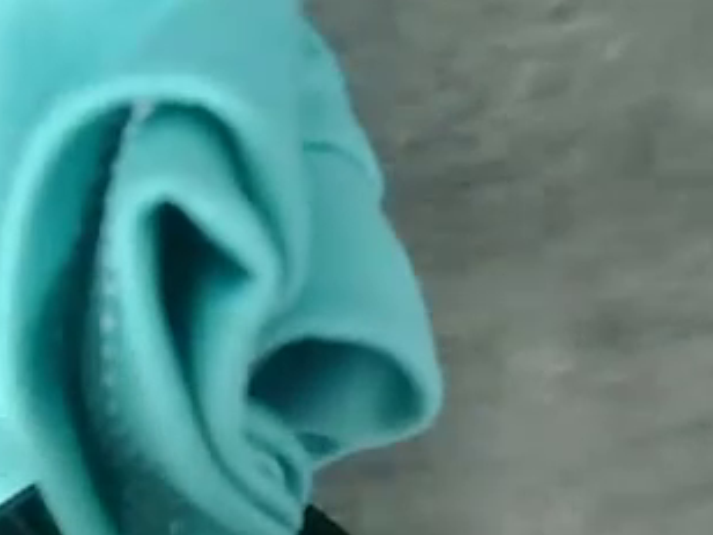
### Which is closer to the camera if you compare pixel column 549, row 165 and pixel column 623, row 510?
Looking at pixel column 549, row 165 and pixel column 623, row 510, the camera sits closer to pixel column 549, row 165.

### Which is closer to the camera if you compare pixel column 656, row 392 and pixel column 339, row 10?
Looking at pixel column 656, row 392 and pixel column 339, row 10, the camera sits closer to pixel column 339, row 10.

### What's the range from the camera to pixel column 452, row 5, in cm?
The camera's distance to pixel column 452, row 5 comes out to 12.7 cm.

